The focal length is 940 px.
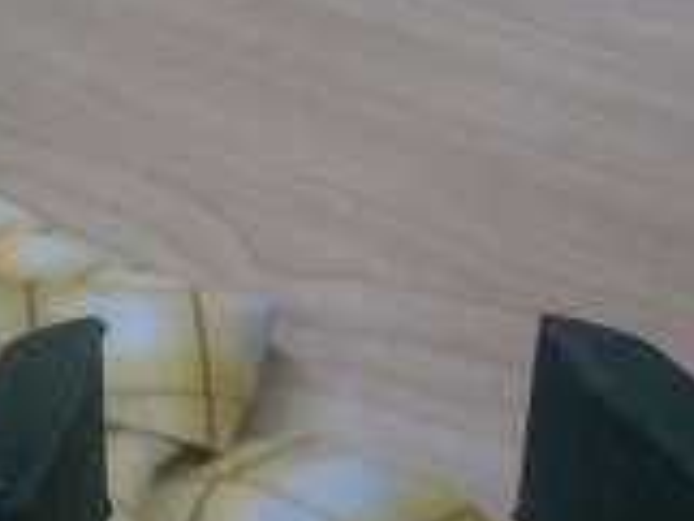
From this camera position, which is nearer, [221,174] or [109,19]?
[221,174]

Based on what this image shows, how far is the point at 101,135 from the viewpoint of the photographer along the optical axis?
25.3cm

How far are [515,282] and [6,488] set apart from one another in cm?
14.9

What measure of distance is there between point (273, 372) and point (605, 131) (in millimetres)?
97

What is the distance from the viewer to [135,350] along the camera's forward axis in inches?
6.55

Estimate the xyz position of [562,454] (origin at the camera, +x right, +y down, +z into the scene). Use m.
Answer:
(0.021, 0.019, 0.093)

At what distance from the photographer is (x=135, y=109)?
0.26 meters

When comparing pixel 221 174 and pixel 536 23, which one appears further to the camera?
pixel 536 23

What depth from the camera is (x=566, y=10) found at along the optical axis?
25.8 centimetres

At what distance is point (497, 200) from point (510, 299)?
2.8cm

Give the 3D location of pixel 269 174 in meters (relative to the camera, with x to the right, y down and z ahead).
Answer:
(-0.020, -0.021, 0.234)

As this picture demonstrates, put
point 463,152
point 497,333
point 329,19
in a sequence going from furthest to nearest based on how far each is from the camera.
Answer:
point 329,19, point 463,152, point 497,333

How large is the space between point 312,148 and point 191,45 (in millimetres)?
61

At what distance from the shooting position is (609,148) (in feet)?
0.73

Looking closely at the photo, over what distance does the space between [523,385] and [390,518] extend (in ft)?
0.17

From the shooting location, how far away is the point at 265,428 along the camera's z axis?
187 millimetres

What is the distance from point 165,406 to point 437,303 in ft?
0.22

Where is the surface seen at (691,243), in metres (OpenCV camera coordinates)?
(0.070, -0.003, 0.203)

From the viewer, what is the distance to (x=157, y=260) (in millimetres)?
219

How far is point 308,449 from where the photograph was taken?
0.16m

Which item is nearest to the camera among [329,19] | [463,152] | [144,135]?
[463,152]

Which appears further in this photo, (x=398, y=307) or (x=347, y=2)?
(x=347, y=2)

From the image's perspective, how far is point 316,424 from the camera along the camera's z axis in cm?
18.6
